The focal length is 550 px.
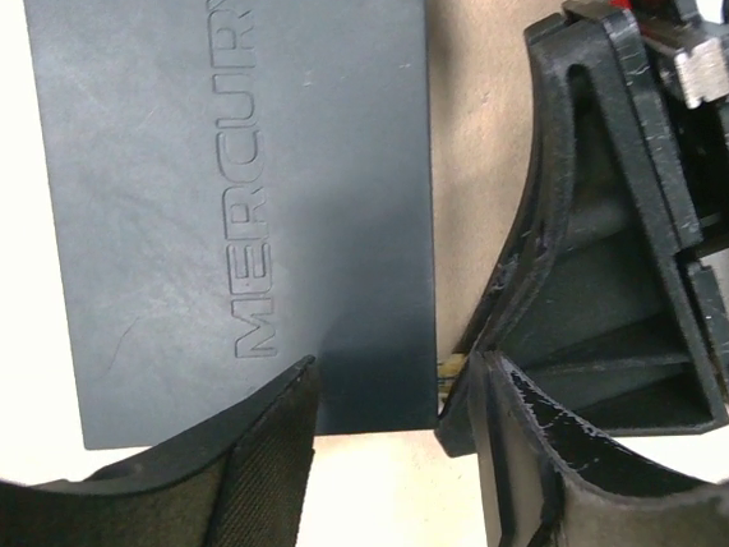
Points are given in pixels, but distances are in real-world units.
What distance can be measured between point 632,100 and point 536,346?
68 mm

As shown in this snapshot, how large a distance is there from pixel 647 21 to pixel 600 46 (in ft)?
0.070

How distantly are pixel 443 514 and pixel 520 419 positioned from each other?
0.117 meters

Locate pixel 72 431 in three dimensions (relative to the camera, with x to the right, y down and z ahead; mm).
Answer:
(-92, 50, 186)

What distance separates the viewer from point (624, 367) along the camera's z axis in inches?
5.10

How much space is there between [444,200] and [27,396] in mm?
145

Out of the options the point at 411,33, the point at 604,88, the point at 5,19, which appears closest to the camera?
the point at 604,88

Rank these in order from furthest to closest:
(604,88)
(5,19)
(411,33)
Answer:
(5,19), (411,33), (604,88)

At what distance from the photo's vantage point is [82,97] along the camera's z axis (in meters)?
0.144

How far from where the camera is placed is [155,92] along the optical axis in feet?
0.470

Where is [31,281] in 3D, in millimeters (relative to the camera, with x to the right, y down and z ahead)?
(-100, 2, 179)

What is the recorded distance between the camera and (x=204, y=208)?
148 mm

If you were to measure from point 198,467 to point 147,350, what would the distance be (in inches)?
3.37

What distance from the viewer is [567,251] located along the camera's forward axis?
0.383ft

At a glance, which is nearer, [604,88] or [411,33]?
[604,88]

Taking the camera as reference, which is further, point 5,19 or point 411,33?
point 5,19

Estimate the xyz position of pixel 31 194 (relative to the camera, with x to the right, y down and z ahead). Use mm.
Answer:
(-98, -23, 175)

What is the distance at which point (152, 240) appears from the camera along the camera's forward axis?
15.0cm

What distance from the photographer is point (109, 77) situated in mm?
143

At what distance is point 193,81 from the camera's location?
0.469 ft

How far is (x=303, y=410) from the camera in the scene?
0.405ft

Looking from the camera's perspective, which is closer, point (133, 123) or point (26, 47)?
point (133, 123)
